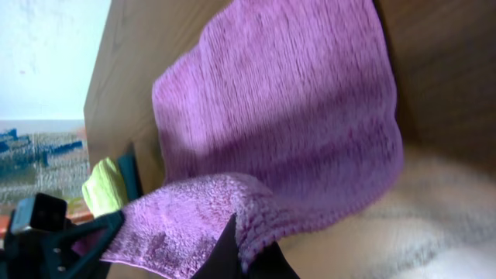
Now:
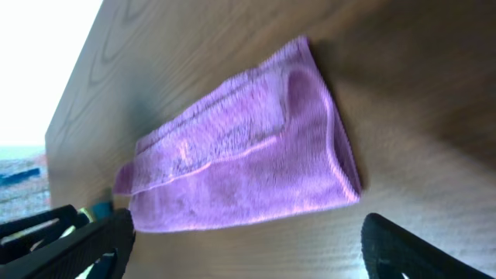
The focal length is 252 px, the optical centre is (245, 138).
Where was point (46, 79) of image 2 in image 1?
[79, 50]
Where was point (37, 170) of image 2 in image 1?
[80, 142]
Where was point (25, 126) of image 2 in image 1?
[66, 99]
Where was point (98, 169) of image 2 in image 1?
[123, 126]
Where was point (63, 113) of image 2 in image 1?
[96, 82]
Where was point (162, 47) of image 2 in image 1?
out of view
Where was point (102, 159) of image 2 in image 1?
[126, 116]
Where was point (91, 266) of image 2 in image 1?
on the gripper
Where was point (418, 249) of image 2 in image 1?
on the gripper
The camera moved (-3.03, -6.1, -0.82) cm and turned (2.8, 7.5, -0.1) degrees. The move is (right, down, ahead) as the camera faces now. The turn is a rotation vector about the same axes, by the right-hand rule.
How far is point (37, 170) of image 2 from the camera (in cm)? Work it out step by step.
Same point in image 1: (80, 142)
Lens distortion: small
With the camera's turn undone = (80, 142) rotated by (-2.8, -7.5, 0.1) degrees = (28, 155)
Parallax in y = 155 − 170 = -15 px
Pixels from centre = 155 − 138 = 17 px
Depth = (focal length × move down − pixels from centre × move ahead) / parallax = (252 × (-6.1) − 17 × (-0.82)) / (-15) = (-1537.2 − (-13.94)) / (-15) = -1523.26 / (-15) = 101.6 cm
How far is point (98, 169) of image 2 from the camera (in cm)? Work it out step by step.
Same point in image 1: (123, 126)
Lens distortion: small
With the camera's turn undone = (123, 126) rotated by (-2.8, -7.5, 0.1) degrees = (79, 138)
Parallax in y = 138 − 169 = -31 px
Pixels from centre = 138 − 138 = 0 px
Depth = (focal length × move down − pixels from centre × move ahead) / parallax = (252 × (-6.1) − 0 × (-0.82)) / (-31) = (-1537.2 − 0) / (-31) = -1537.2 / (-31) = 49.6 cm
